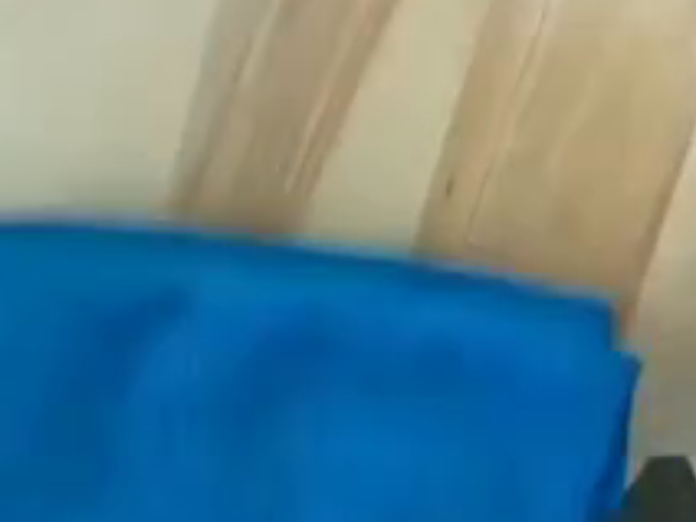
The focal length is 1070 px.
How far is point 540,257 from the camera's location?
19.7 centimetres

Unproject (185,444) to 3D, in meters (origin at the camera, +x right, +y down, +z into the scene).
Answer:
(-0.027, 0.032, 0.195)

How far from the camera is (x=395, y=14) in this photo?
193 mm

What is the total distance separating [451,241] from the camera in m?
0.198

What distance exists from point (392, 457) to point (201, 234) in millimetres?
51

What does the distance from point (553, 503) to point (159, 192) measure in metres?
0.089

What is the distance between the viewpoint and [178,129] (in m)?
0.200

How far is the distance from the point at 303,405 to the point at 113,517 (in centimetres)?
3.8

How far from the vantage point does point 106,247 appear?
0.639 feet

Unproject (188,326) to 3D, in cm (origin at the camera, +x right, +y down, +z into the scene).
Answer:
(-2.6, 1.1, 19.2)

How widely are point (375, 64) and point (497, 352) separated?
0.181ft

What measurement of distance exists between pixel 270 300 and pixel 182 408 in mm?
24

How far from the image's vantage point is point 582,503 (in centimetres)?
18.9

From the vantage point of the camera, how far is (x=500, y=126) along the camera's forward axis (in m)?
0.194

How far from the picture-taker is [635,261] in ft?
0.640

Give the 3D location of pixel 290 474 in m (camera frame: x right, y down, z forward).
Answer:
(-0.009, 0.038, 0.195)

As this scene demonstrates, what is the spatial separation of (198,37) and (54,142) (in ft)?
0.101

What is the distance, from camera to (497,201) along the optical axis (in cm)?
19.6
